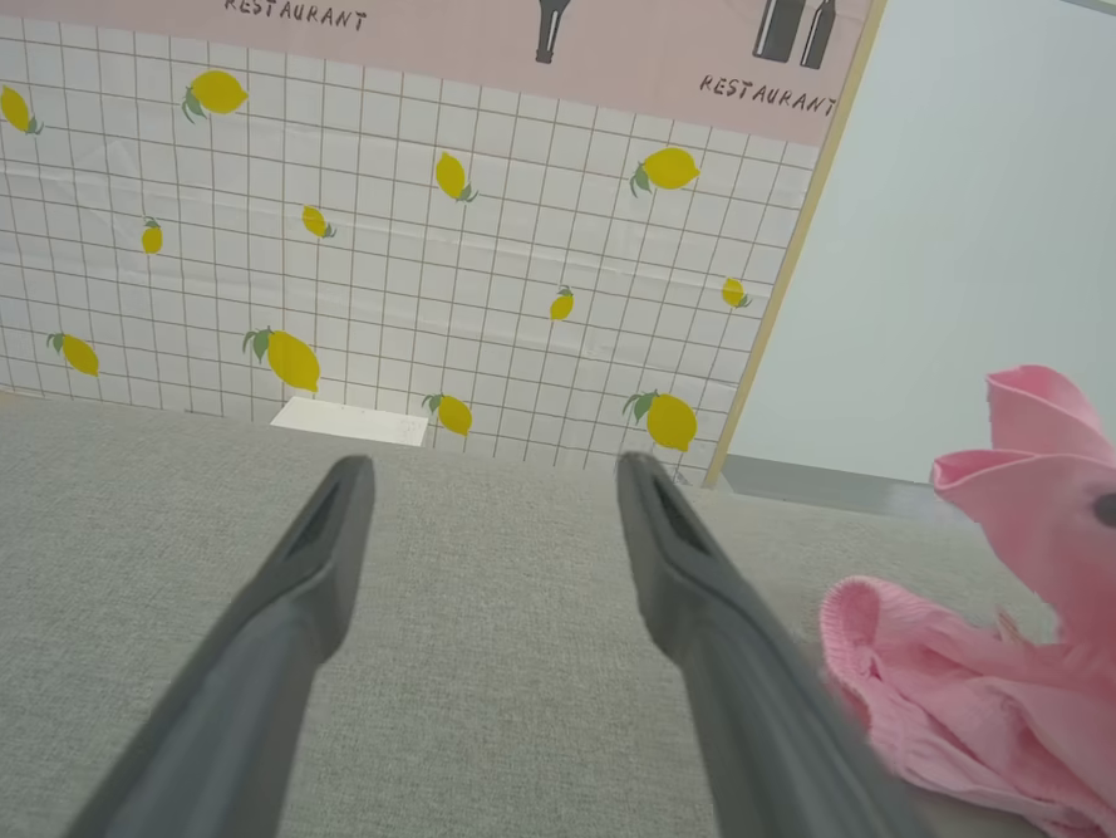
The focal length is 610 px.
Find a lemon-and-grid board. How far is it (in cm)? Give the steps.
Location: (235, 228)
Edge pixels: (303, 393), (348, 65)
Apparent span = √((348 - 303)² + (393 - 65)²) = 331 px
Real span ≈ 45.9 cm
Distance from the camera = focal length × real span / apparent span = 610 × 45.9 / 331 = 84.6 cm
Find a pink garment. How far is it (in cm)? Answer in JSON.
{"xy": [1100, 733], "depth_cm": 20.9}
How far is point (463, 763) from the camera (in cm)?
22.0
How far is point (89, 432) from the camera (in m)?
0.404
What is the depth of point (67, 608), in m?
0.261
